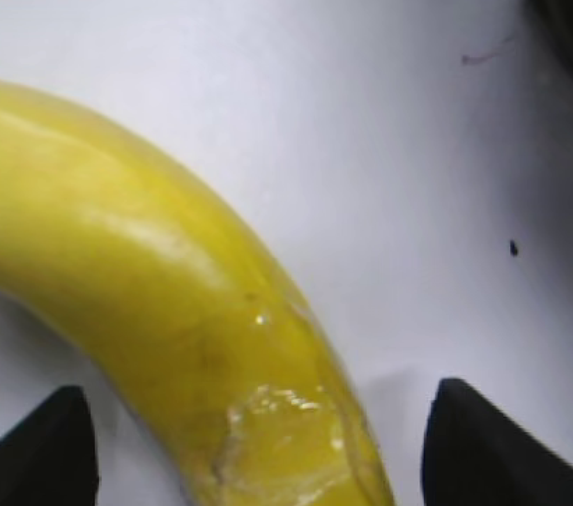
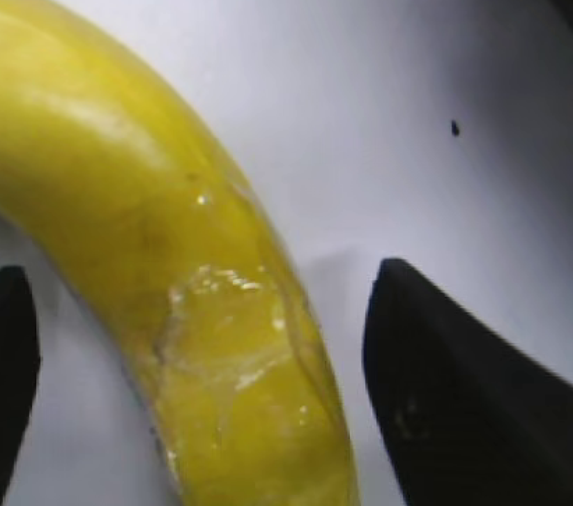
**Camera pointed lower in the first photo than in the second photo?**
no

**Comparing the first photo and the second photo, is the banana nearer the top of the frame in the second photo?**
yes

